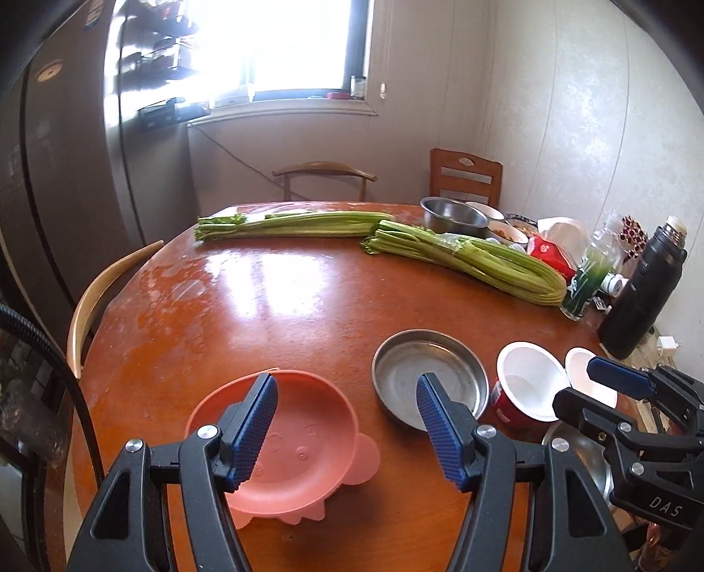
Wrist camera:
What is the distance between pixel (289, 472) and pixel (157, 396), measured point to point, in inches? Round it. Answer in JSON.
Answer:
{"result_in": 7}
Give an estimate of the distance between pixel (365, 537) and pixel (230, 109). [inches] Round it. Answer in JSON.
Answer:
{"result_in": 57}
How far from the camera would you say pixel (365, 537) is, in inches? Round it. Answer in JSON.
Answer:
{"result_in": 7}
Which one is more distant from the lens: pixel (397, 85) or pixel (493, 210)? Answer in JSON.
Answer:
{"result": "pixel (397, 85)"}
I'm wondering how far pixel (493, 210) is from pixel (328, 463). [inches] Round it. Answer in JSON.
Answer:
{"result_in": 29}
